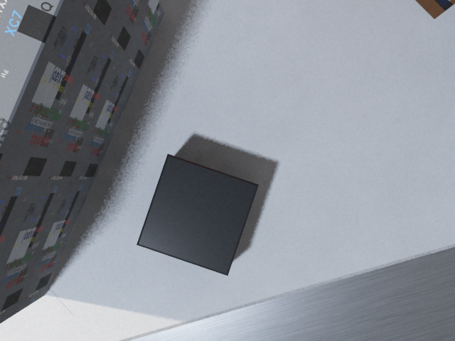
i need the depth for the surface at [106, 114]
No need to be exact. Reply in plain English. 38 cm or so.
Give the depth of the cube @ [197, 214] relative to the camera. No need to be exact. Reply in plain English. It's roughly 38 cm from the lens.
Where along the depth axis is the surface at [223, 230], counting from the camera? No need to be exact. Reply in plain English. Maybe 38 cm.
